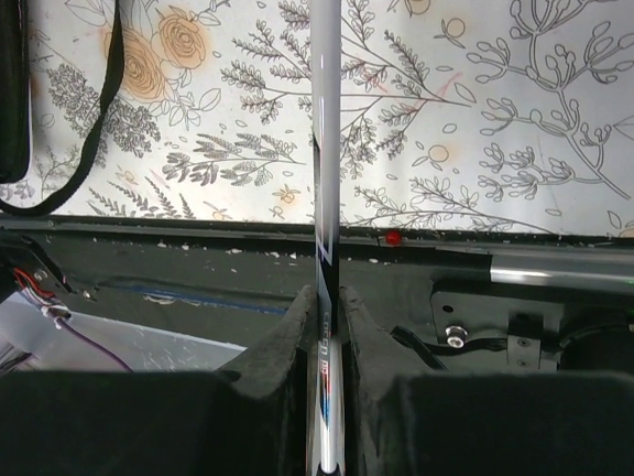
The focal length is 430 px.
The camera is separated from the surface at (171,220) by 12.9 inches.
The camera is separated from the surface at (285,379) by 2.8 inches.
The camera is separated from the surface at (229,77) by 8.6 inches.
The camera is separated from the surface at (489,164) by 7.5 inches.
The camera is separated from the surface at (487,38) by 6.3 inches.
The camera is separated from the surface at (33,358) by 30.9 inches.
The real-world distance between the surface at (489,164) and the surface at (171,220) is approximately 9.2 inches.
